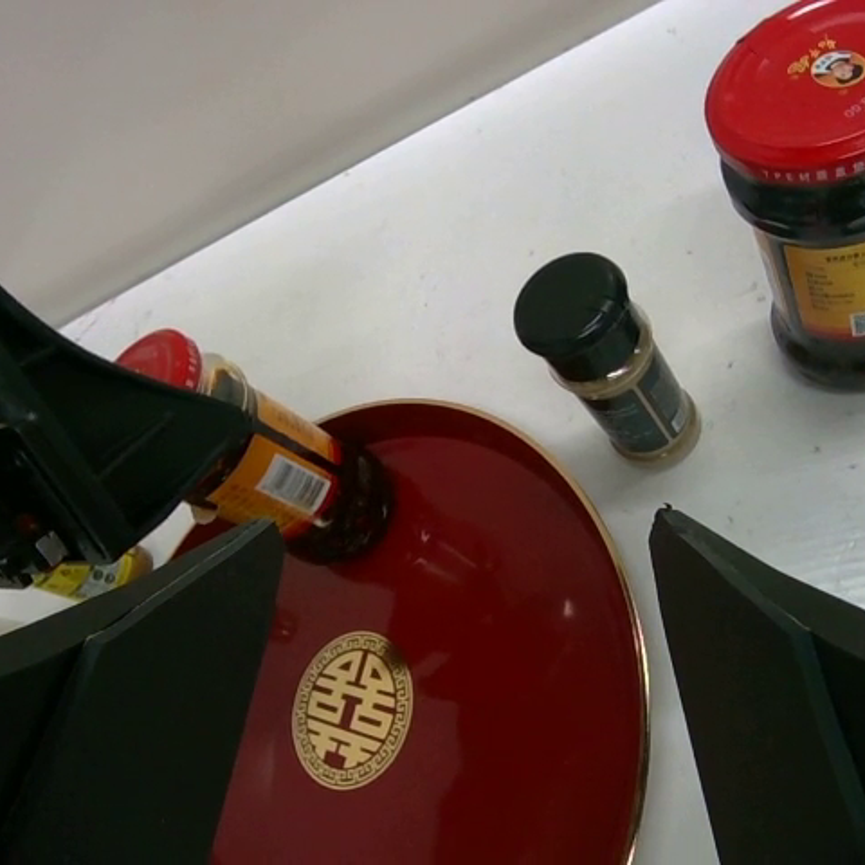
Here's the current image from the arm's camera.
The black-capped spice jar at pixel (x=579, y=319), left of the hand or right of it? Right
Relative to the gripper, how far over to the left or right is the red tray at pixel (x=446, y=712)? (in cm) 1.3 centimeters left
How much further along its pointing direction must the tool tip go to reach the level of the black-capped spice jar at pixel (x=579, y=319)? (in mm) About 98 millimeters
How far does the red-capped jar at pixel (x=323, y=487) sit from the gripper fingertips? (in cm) About 19.1 centimeters
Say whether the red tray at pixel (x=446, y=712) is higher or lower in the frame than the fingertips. Lower
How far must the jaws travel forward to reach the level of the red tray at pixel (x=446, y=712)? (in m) About 0.026 meters
